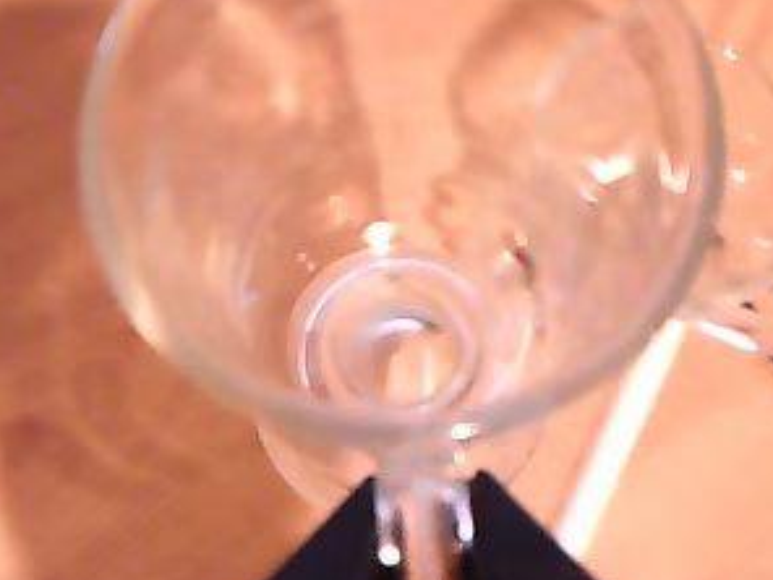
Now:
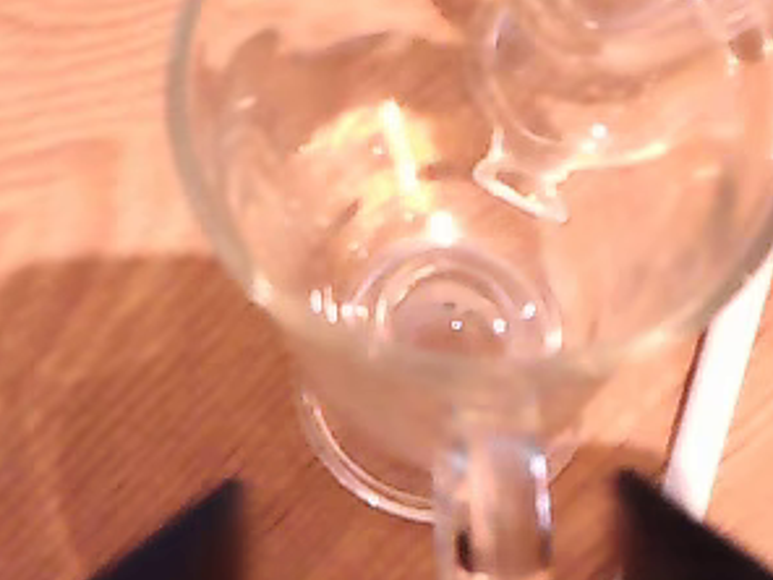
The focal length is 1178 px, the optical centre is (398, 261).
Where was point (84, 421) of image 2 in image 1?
[182, 477]
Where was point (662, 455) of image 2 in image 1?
hidden
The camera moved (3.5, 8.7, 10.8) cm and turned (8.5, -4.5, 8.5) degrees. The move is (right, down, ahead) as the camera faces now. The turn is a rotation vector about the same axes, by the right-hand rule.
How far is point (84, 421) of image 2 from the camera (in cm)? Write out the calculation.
Match in image 1: (182, 477)
Lens distortion: small
Corrected for the turn = (182, 477) rotated by (-8.5, 4.5, -8.5) degrees = (318, 684)
Disparity in y = 684 − 421 = 263 px
Pixels from centre = 684 − 261 = 423 px
Depth = (focal length × move down − pixels from centre × move ahead) / disparity = (1178 × 8.7 − 423 × 10.8) / 263 = (10248.6 − 4568.4) / 263 = 5680.2 / 263 = 21.6 cm
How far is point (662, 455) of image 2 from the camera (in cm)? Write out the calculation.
Match in image 1: hidden, so can't triangulate
Depth ≈ 21.4 cm
